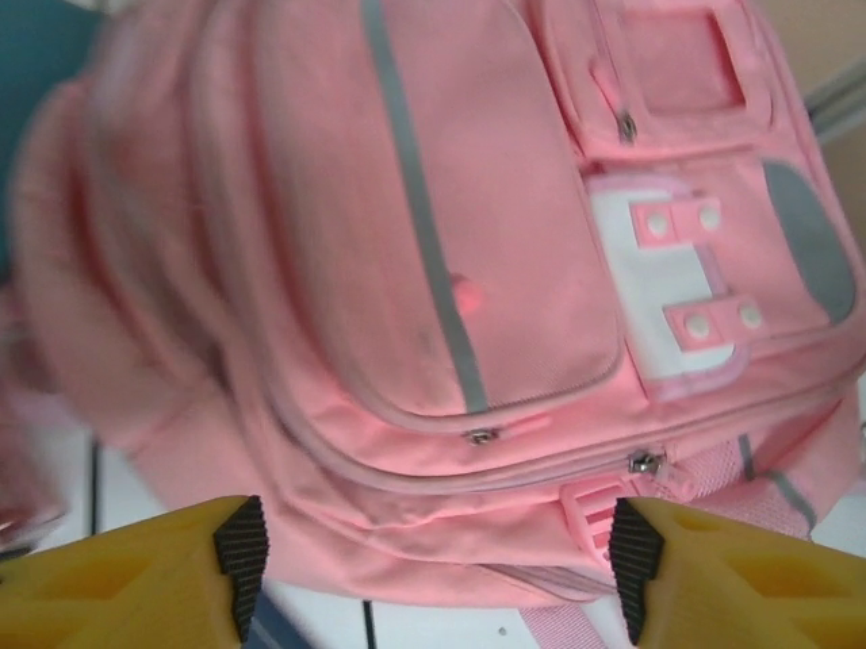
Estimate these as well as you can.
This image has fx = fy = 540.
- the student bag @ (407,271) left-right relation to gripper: Left.
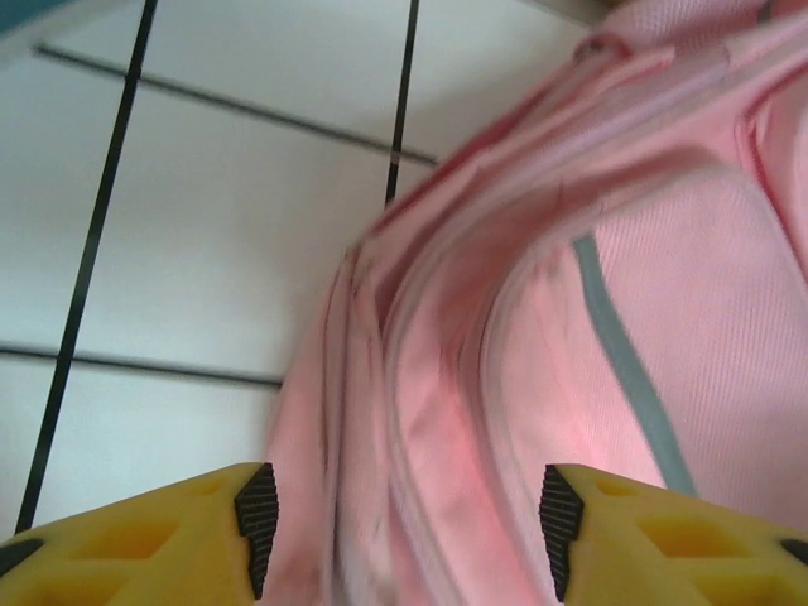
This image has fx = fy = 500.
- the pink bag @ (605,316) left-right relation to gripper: Right.
